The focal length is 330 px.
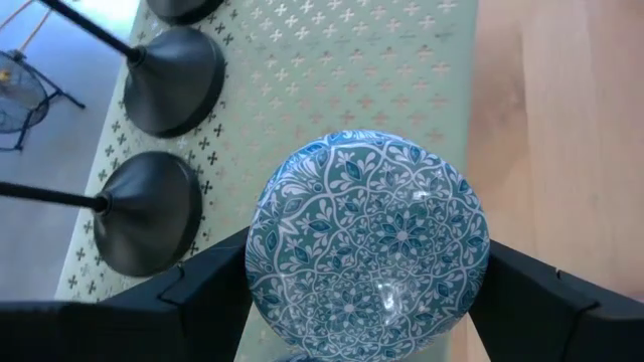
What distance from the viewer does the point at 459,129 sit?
0.437 ft

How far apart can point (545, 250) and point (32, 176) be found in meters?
2.358

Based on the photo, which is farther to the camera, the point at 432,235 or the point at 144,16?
the point at 144,16

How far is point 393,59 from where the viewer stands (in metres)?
0.150

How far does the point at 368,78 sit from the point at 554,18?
0.213 m

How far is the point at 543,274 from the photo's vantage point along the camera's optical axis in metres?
0.072

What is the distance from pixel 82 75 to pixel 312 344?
7.582 feet

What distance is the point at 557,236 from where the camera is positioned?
0.745 ft

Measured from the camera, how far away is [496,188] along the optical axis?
24.7cm

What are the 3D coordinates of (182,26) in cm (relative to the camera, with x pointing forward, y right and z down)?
(20.0, -8.8, -9.8)

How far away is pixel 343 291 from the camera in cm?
8.2

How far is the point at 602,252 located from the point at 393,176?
22.5 cm

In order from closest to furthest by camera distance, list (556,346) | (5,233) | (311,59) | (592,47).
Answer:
(556,346)
(311,59)
(592,47)
(5,233)

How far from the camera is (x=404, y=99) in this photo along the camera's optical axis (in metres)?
0.145

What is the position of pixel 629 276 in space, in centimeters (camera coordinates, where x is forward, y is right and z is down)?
(21.0, 19.8, 6.0)

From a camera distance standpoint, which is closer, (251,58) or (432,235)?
(432,235)

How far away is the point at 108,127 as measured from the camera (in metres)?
0.205

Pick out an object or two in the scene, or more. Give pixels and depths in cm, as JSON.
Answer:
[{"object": "blue patterned bowl", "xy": [367, 246], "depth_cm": 8.0}]
